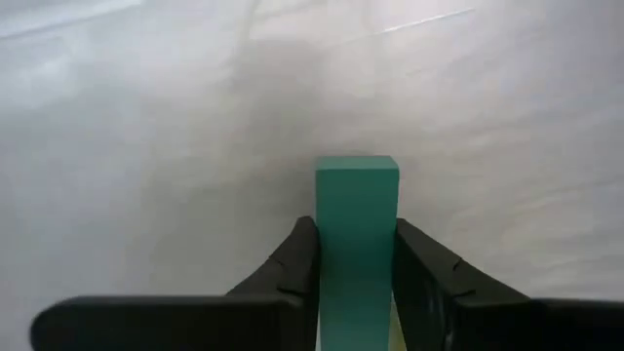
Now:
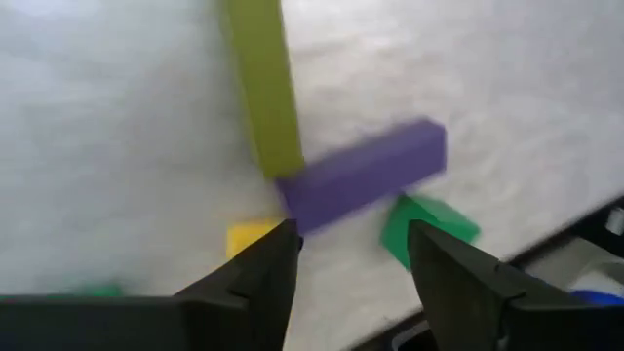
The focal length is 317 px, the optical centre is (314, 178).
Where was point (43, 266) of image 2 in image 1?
out of view
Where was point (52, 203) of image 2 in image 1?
out of view
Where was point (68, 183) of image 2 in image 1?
out of view
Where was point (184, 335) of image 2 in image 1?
on the gripper
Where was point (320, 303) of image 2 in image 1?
out of view
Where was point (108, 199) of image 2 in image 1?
out of view
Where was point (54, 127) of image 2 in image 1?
out of view
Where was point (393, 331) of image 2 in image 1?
out of view
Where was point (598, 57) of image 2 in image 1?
out of view
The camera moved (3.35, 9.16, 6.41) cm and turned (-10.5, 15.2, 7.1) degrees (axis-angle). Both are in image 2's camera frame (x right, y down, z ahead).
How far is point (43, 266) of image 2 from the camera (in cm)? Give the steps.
Same point in image 1: out of view, so can't triangulate
Depth by eye ≈ 11.7 cm
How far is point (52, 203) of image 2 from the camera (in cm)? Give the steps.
Same point in image 1: out of view, so can't triangulate
Depth by eye ≈ 10.8 cm
